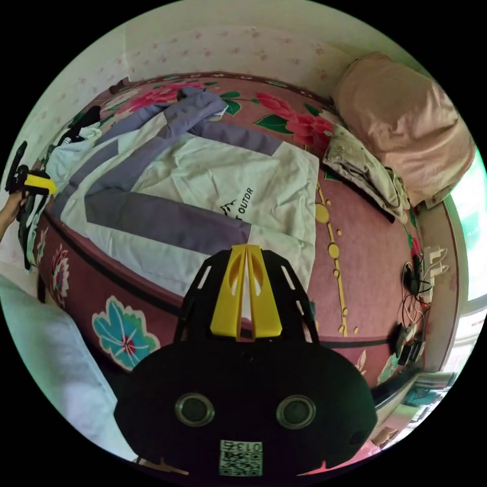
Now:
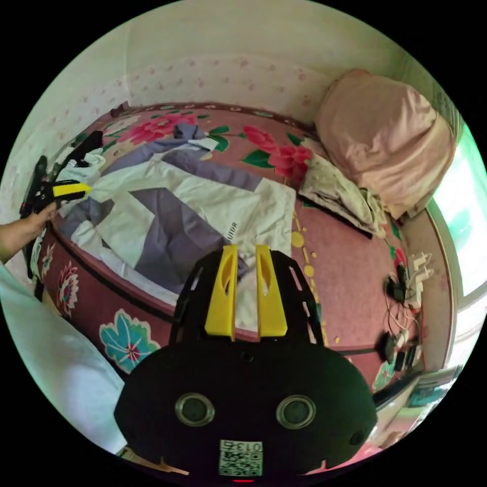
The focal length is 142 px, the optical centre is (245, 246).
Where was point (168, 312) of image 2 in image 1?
[164, 298]
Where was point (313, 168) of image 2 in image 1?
[337, 137]
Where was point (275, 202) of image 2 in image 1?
[298, 168]
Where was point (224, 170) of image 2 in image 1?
[236, 130]
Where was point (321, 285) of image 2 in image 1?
[346, 268]
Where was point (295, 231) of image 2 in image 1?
[319, 203]
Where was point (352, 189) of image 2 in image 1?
[379, 167]
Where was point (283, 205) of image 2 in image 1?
[306, 173]
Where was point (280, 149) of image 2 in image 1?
[297, 117]
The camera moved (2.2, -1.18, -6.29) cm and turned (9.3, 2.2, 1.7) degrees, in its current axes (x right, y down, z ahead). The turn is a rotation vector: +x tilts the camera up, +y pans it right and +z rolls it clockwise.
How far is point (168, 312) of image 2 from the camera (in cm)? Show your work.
In image 1: (164, 298)
Lens distortion: too large to triangulate
Depth by eye ≈ 24.8 cm
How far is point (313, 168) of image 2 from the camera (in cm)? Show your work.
In image 1: (337, 137)
Lens distortion: too large to triangulate
Depth by eye ≈ 44.3 cm
